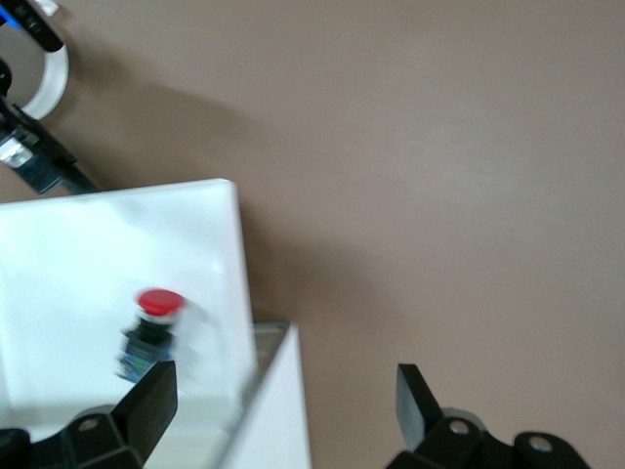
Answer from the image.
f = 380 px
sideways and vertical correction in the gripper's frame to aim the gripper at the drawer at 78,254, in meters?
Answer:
left by 0.209 and up by 0.020
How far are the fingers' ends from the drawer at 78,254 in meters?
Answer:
0.286
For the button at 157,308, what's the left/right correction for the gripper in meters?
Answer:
left by 0.120
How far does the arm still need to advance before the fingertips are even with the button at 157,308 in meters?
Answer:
0.153
